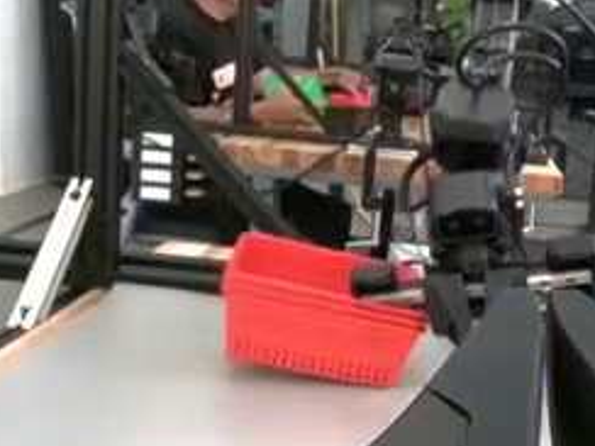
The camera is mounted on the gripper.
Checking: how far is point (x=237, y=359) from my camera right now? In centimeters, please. About 65.3 cm.
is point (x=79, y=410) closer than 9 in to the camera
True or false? False.
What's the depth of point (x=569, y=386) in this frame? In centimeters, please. Approximately 8.2 cm.
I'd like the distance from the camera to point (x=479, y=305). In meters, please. About 0.541 m.
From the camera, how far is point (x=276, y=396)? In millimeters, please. Around 590 mm.
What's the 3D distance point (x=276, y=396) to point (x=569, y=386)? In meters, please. Roughly 0.520 m.
